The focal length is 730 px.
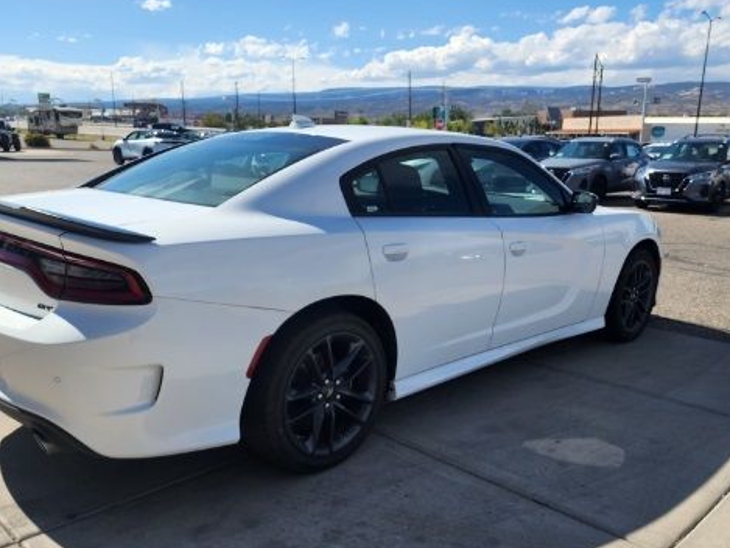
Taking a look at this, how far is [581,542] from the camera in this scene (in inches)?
112

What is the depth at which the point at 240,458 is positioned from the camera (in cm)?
350

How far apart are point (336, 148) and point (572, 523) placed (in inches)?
79.2

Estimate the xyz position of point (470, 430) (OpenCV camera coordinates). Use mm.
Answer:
(567, 838, 3852)

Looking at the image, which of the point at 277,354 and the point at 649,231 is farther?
the point at 649,231

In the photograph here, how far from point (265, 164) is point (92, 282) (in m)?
1.16

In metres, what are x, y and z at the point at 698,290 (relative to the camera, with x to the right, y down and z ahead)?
(3.42, 0.17, 7.41)

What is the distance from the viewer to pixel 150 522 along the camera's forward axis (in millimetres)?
2942

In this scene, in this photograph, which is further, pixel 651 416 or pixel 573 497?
pixel 651 416

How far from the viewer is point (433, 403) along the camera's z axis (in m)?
4.22

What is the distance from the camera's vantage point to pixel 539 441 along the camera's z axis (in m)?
3.74

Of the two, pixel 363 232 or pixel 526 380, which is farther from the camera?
pixel 526 380

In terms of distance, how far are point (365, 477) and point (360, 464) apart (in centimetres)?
12

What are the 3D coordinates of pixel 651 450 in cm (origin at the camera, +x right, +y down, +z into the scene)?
(146, 90, 366)

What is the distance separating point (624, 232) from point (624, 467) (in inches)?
84.4

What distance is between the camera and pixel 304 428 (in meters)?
3.30

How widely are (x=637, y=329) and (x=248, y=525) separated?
3714 millimetres

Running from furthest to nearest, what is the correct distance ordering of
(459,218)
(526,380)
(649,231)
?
(649,231) → (526,380) → (459,218)

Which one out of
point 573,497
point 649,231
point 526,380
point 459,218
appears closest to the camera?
point 573,497

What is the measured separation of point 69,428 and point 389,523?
1.31 m

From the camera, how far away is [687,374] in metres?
4.82

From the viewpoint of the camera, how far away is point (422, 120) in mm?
77632

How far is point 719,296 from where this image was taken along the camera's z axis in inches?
280
